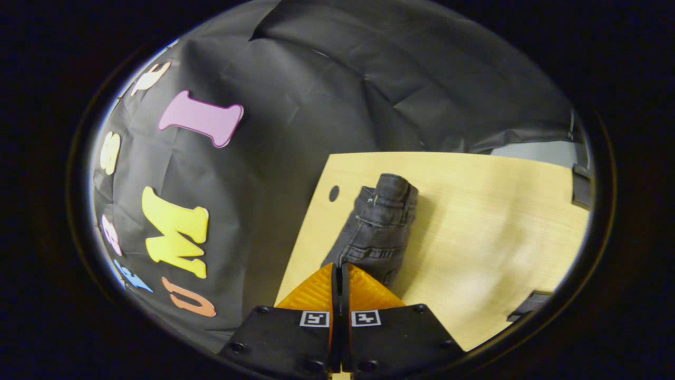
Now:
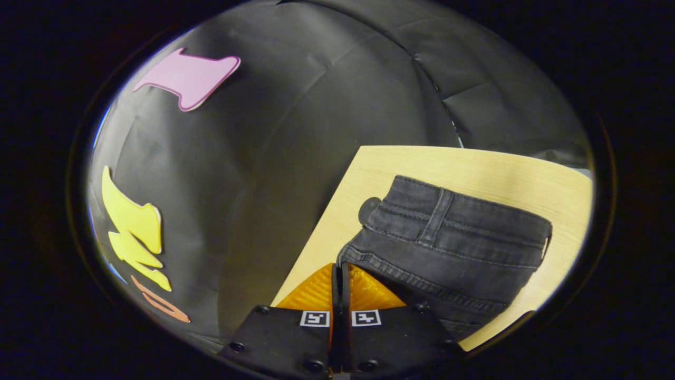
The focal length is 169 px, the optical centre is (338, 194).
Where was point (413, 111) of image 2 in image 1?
[363, 124]
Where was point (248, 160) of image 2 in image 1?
[263, 172]
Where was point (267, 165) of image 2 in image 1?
[274, 174]
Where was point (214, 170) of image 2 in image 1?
[244, 180]
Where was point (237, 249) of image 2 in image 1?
[260, 227]
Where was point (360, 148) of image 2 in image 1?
[330, 155]
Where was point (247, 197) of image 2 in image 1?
[265, 193]
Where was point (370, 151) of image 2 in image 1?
[334, 157]
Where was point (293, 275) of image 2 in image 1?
[297, 243]
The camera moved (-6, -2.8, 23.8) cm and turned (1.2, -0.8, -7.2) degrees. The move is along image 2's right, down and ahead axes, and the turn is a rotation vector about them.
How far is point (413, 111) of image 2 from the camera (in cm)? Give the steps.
Match in image 1: (363, 124)
Lens distortion: too large to triangulate
Depth by eye ≈ 38.6 cm
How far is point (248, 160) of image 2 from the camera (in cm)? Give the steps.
Match in image 1: (263, 172)
Lens distortion: too large to triangulate
Depth by eye ≈ 27.9 cm
